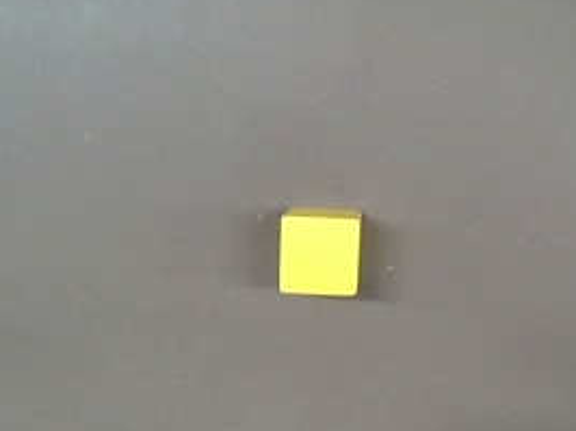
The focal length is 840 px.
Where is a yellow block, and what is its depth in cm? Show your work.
Location: (321, 241)
Edge pixels: (318, 295), (321, 211)
Size in the image = sqrt((321 - 318)^2 + (295 - 211)^2) = 84 px
Real size ≈ 5.6 cm
Distance = focal length * real size / size in the image = 840 * 5.6 / 84 = 56.0 cm
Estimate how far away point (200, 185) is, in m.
0.582
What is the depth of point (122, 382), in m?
0.606
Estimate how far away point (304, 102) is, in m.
0.571
